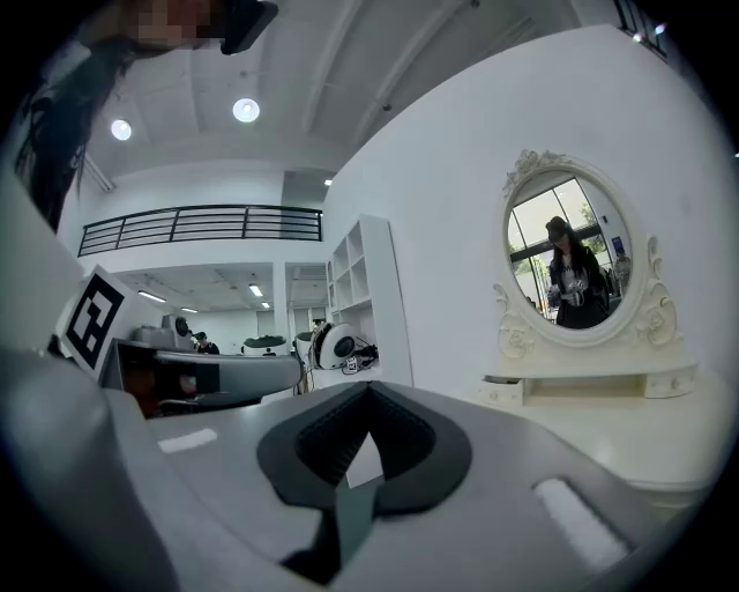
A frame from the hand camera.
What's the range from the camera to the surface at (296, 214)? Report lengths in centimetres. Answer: around 347.4 centimetres
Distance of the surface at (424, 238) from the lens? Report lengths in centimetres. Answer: around 102.6 centimetres
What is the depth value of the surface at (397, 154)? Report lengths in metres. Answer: around 1.177 metres
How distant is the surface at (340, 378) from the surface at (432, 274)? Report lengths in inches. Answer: around 35.1 inches
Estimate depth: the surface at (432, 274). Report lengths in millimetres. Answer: around 987 millimetres
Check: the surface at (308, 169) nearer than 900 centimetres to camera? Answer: yes
